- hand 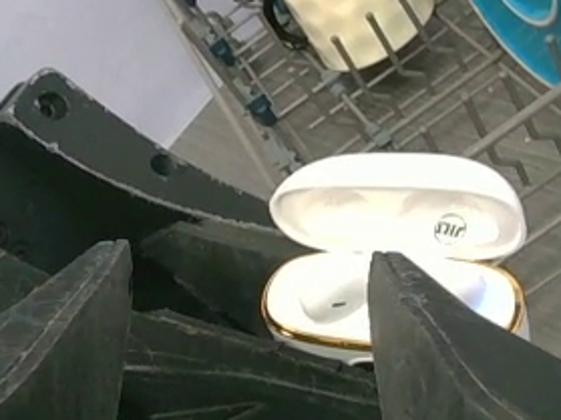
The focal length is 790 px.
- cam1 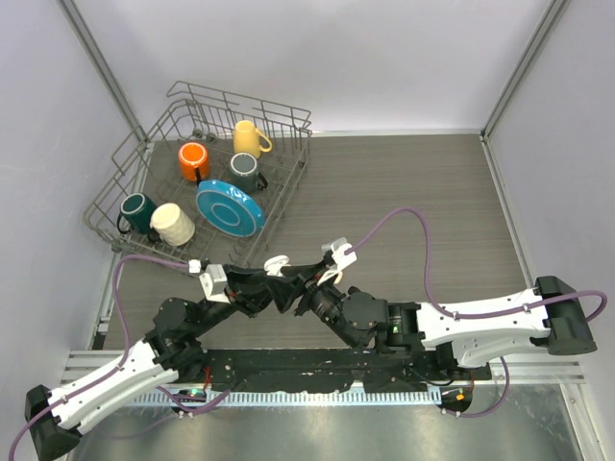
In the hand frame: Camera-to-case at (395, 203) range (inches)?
6.3
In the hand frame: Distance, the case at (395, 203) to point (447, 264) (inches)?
0.6
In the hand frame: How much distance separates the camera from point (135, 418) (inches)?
7.4
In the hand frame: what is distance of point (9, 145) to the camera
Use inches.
7.5
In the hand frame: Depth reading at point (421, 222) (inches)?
6.3
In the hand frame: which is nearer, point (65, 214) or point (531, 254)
point (65, 214)
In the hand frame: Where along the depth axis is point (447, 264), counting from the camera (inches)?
6.0
